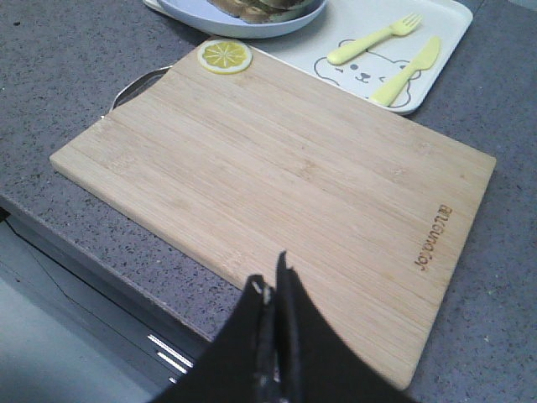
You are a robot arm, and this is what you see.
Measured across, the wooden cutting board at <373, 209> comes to 32.1 centimetres.
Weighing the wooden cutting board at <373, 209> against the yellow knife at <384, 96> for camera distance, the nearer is the wooden cutting board.
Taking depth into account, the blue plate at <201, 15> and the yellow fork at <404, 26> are 25.9 centimetres apart.
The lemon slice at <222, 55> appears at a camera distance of 45.1 centimetres.
